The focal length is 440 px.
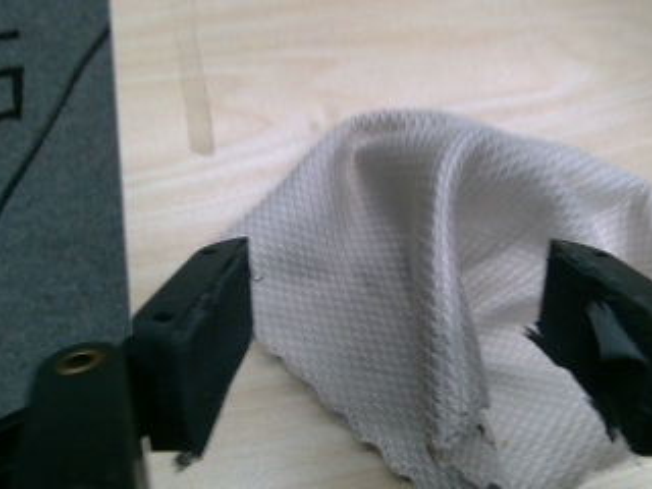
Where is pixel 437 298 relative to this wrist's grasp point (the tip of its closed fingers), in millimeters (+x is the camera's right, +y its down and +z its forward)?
(7, 5, -14)

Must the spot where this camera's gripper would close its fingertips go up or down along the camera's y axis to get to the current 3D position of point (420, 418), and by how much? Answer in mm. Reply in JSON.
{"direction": "down", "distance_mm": 50}

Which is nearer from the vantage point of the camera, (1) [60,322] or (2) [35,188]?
(1) [60,322]

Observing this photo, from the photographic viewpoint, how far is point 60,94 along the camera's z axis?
918 mm

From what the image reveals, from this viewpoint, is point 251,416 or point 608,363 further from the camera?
point 251,416

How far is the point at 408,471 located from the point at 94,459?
0.378ft

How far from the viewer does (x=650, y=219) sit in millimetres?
135

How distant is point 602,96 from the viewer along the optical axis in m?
0.170

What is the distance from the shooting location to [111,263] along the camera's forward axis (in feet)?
2.712

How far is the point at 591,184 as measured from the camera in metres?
0.140

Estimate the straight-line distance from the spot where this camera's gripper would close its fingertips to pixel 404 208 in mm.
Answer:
42

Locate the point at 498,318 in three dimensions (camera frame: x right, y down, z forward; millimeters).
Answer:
(59, 25, 146)

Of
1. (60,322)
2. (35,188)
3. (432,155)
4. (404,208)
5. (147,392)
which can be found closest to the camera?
(147,392)

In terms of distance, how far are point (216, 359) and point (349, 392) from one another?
79 millimetres

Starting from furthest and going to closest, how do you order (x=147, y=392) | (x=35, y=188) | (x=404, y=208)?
(x=35, y=188) > (x=404, y=208) > (x=147, y=392)

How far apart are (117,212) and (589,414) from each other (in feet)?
2.819

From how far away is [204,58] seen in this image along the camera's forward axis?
0.611 ft

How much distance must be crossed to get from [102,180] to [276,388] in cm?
83.9

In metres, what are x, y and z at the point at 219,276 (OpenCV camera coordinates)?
(-0.020, 0.006, 0.086)

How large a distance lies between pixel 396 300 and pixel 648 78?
0.457ft

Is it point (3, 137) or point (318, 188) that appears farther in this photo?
point (3, 137)

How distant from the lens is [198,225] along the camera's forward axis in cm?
16.9

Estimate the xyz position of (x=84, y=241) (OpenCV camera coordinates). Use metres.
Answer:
(-0.440, -0.006, 0.840)

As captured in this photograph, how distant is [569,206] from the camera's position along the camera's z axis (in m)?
0.124

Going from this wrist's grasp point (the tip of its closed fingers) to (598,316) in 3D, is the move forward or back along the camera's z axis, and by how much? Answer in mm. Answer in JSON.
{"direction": "back", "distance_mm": 35}

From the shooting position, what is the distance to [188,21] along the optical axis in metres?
0.191

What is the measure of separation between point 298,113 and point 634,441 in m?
0.151
